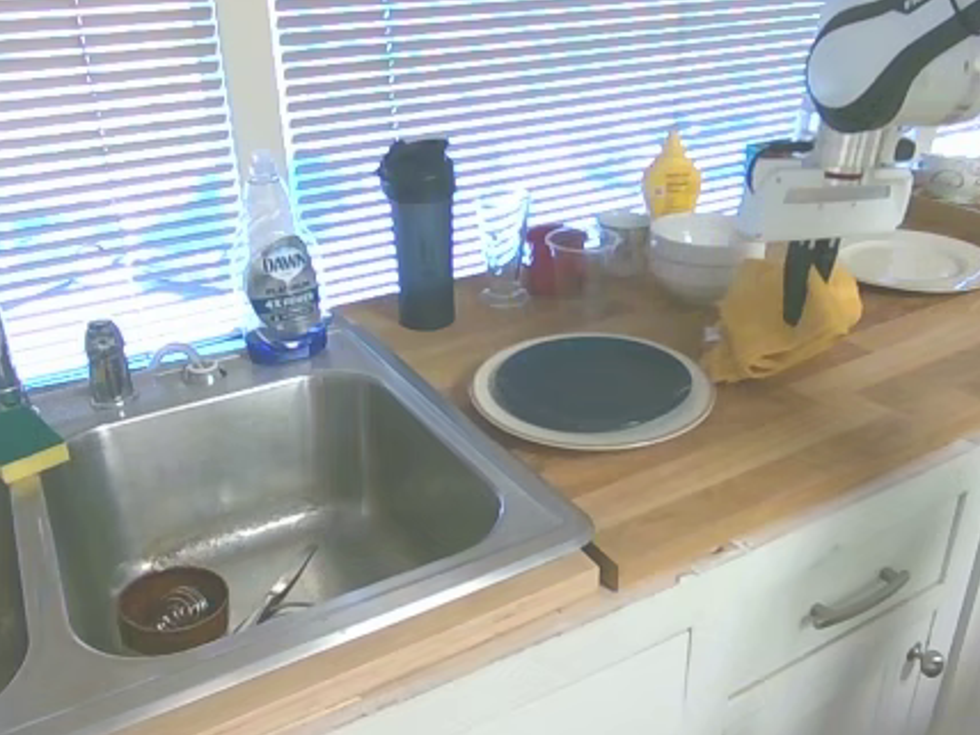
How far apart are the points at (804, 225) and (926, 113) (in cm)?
17.1
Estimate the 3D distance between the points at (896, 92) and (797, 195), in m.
0.18
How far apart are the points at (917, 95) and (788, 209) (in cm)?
17.7
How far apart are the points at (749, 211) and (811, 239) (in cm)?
9.0
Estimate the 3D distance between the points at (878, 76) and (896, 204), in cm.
26.8
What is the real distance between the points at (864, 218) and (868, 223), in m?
0.009
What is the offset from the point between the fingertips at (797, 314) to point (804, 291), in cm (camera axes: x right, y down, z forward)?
-0.2, -2.3, -2.5
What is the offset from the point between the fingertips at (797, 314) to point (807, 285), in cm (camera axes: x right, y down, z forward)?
0.0, -3.0, -2.8
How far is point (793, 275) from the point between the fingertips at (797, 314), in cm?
4.9
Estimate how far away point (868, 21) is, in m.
0.72
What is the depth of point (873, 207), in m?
0.94
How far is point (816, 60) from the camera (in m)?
0.76
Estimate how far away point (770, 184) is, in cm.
87.0
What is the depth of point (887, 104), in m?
0.73
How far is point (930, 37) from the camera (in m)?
0.68
